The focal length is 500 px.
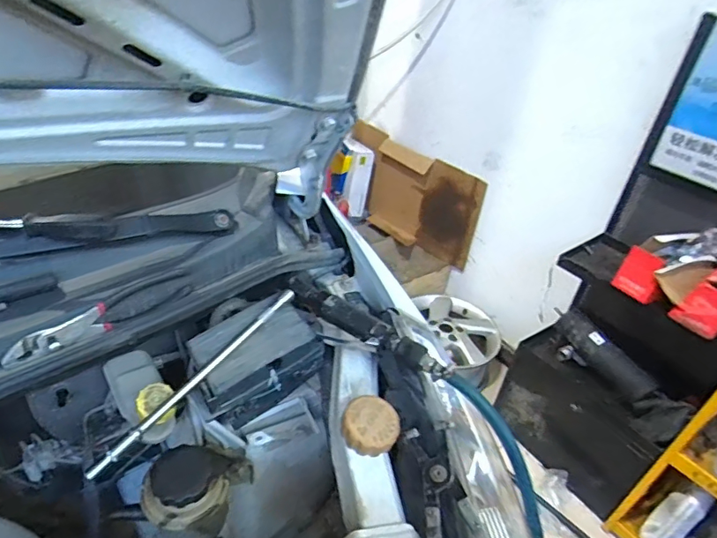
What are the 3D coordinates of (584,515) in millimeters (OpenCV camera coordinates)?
(762, 844, 1739)

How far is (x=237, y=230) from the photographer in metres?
0.659

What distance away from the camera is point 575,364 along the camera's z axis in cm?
176.8

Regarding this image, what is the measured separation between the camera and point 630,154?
1.479 meters

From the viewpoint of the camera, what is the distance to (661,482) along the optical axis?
1.680 metres

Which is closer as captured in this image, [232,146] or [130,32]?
[130,32]

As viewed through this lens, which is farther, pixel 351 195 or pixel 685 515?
pixel 351 195

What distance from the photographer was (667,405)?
161.9cm

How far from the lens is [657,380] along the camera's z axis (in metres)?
1.612

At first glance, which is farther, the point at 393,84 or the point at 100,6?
the point at 393,84

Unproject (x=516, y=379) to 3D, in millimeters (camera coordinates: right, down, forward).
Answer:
(578, 414, 1886)

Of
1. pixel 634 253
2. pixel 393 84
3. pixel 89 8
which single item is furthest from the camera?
pixel 393 84

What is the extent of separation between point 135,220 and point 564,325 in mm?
1565

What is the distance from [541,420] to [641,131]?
102.7 centimetres

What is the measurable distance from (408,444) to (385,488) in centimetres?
5.1

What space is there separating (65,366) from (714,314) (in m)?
1.434

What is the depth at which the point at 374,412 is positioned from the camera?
546mm

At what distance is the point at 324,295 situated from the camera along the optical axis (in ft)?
2.015

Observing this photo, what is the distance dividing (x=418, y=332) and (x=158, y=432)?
1.143ft

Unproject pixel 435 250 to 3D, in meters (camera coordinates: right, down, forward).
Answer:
(0.349, -0.086, 2.363)

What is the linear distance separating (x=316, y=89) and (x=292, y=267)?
0.247 m

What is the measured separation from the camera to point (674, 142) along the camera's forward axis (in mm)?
1418

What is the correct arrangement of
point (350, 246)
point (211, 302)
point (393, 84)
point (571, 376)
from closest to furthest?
1. point (211, 302)
2. point (350, 246)
3. point (571, 376)
4. point (393, 84)
